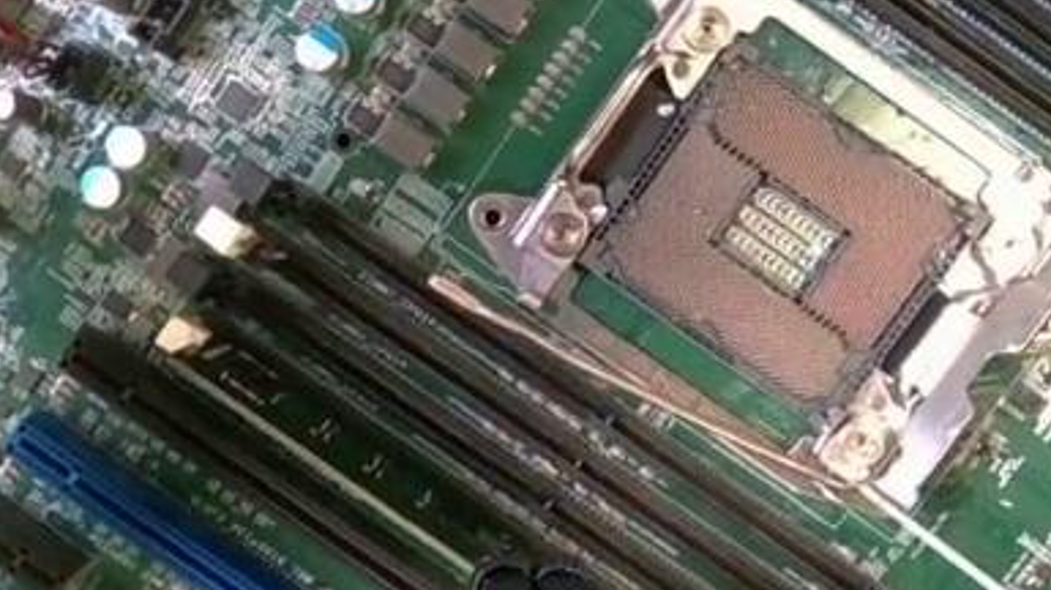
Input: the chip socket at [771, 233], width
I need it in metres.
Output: 0.058 metres
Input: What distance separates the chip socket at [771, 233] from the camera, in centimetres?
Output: 20.5 centimetres
